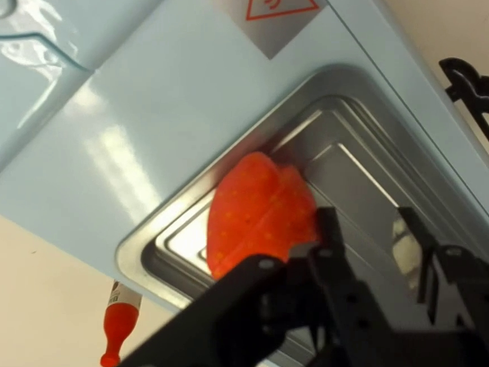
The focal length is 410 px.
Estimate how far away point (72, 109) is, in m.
0.16
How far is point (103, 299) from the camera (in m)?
0.49
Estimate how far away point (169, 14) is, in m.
0.15
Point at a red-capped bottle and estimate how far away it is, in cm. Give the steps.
Location: (120, 322)
Endpoints: (103, 322), (132, 331)
Size in pixels = √((132 − 103)² + (331 − 322)²) = 30 px
Real size ≈ 3.0 cm
Depth = focal length × real size ÷ size in pixels = 410 × 3.0 ÷ 30 = 41.0 cm
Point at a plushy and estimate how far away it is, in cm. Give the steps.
Location: (258, 209)
Endpoints: (206, 223), (312, 194)
Size in pixels = √((312 − 206)² + (223 − 194)²) = 110 px
Real size ≈ 4.5 cm
Depth = focal length × real size ÷ size in pixels = 410 × 4.5 ÷ 110 = 16.8 cm
